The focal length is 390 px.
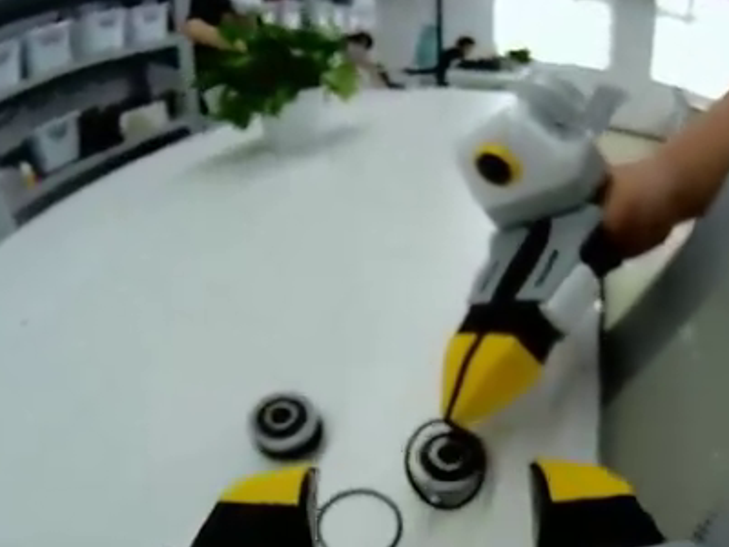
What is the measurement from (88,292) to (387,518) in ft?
1.398

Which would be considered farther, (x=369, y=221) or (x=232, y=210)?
(x=232, y=210)

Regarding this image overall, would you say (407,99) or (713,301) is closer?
(713,301)

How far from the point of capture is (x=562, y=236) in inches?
7.22

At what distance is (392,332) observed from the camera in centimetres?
28.9

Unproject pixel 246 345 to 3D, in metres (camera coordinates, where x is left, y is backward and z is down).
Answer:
(0.093, -0.291, 0.055)

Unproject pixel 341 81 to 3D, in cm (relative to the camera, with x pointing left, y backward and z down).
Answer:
(5.5, -71.1, -38.5)

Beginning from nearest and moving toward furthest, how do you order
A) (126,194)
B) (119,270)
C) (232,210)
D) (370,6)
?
1. (119,270)
2. (232,210)
3. (126,194)
4. (370,6)

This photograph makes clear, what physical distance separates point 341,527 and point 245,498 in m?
0.108

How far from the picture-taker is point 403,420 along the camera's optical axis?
8.68 inches

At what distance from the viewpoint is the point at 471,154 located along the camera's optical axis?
0.203 meters

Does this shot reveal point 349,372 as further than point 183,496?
Yes

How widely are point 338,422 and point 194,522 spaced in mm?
110

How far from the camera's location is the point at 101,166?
208.7 centimetres

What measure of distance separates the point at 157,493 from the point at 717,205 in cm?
39.9

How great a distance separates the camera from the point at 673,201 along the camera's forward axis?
0.187 m

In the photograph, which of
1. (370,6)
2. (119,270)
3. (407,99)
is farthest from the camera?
(370,6)

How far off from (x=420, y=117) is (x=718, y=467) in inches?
39.77

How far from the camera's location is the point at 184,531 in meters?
0.164

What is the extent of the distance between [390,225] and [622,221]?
0.278 meters

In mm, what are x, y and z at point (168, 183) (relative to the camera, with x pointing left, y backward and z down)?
(407, -712, -185)

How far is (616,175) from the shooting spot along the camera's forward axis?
194 millimetres

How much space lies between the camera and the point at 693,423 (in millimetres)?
155
